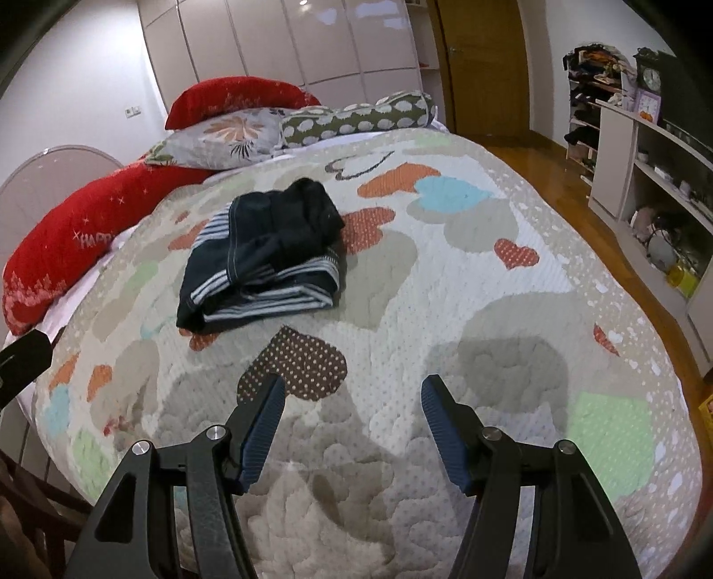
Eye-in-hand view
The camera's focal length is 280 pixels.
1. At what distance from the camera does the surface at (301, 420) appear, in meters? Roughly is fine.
0.15 m
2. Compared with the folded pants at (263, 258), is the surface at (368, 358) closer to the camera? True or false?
true
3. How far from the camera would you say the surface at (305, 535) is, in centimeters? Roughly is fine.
11 cm
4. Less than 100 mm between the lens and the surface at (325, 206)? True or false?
false
